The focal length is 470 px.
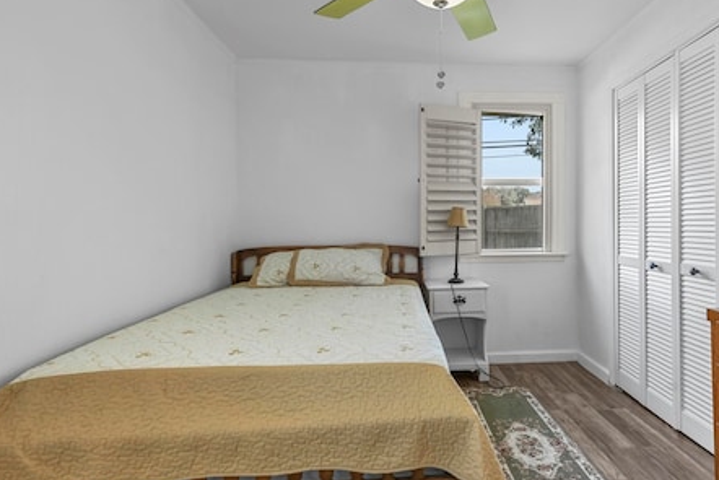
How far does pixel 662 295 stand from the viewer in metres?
2.54

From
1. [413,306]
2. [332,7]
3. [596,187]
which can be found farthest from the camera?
[596,187]

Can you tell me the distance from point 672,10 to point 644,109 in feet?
1.90

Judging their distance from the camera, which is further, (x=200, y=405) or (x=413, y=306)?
(x=413, y=306)

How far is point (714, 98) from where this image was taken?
2053 millimetres

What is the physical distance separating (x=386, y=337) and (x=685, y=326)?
1679 mm

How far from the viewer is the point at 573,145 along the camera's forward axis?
369cm

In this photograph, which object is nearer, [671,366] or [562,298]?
[671,366]

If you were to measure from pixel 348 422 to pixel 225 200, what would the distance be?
8.56 feet

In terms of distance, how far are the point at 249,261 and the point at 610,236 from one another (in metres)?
2.74

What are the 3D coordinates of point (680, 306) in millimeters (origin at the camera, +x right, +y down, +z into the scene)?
(1757, 366, 2373)

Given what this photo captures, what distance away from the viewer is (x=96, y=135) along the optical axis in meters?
2.20

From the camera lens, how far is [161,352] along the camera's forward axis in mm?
1874

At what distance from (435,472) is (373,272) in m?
2.03

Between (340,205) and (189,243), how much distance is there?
120cm

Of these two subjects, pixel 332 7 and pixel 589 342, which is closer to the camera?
pixel 332 7

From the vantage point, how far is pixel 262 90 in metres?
3.86

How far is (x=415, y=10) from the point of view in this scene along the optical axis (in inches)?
110

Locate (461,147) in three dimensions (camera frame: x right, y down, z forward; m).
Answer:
(0.83, -0.75, 3.66)

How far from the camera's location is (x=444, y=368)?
5.31 ft

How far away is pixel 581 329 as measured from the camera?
12.1 ft

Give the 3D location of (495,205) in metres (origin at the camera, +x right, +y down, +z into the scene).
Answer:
(1.17, -0.29, 3.87)

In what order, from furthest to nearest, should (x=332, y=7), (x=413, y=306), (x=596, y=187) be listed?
(x=596, y=187), (x=413, y=306), (x=332, y=7)
